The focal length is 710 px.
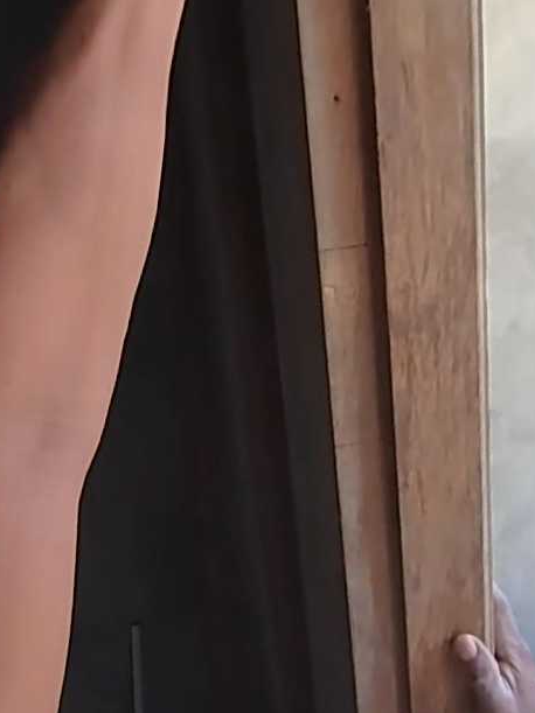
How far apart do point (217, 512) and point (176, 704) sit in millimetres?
417

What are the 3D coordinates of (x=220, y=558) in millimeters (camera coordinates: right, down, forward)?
(-99, 421, 1435)

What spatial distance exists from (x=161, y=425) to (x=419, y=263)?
1081mm

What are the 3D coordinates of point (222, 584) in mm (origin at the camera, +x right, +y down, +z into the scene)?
(-94, 474, 1431)

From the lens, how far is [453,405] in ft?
1.504

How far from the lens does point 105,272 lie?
278 millimetres

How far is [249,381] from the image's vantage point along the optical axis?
1.417 m

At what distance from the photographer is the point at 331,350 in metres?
0.448

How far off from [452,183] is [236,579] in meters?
1.171

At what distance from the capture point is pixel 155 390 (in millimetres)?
1445

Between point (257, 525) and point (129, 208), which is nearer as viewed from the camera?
point (129, 208)

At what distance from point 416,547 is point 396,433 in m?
0.083

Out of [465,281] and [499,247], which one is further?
[499,247]

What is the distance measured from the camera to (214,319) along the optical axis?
143.1 cm

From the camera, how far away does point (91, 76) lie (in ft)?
0.900

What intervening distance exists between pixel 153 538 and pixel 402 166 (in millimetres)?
1183

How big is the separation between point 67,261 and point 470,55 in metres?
0.278

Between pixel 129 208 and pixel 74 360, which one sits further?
pixel 129 208

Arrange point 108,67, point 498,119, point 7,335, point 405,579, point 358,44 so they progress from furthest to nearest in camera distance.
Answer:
point 498,119 > point 405,579 > point 358,44 > point 108,67 > point 7,335

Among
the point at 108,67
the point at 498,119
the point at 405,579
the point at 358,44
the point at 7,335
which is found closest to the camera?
the point at 7,335

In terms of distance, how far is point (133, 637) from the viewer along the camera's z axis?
4.697 ft

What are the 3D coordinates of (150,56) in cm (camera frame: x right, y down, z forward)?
(-4.9, -12.1, 30.0)

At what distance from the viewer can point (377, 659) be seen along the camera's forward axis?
19.46 inches
